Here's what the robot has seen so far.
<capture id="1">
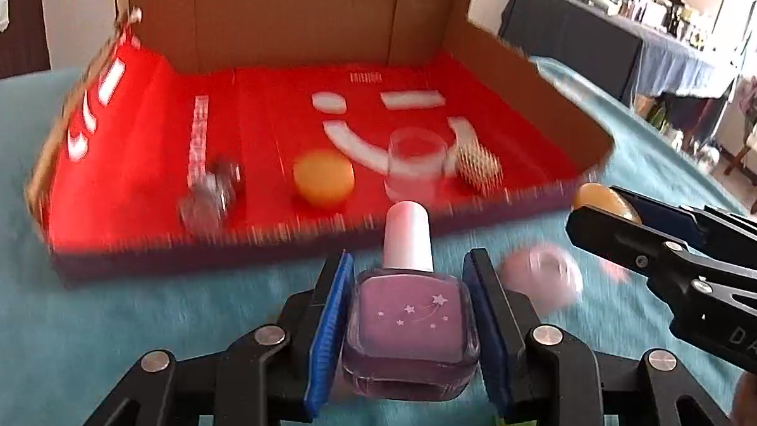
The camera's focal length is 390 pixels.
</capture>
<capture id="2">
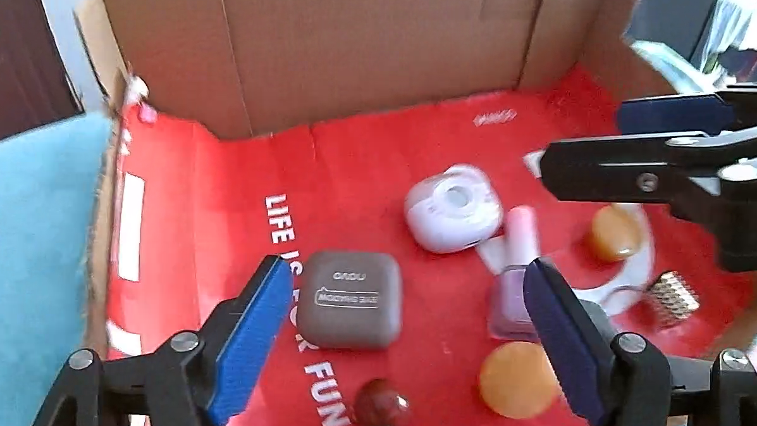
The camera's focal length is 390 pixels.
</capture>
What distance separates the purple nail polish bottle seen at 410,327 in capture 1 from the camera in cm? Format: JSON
{"value_cm": 9.2}
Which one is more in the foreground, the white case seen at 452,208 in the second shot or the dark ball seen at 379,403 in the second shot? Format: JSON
{"value": "dark ball"}
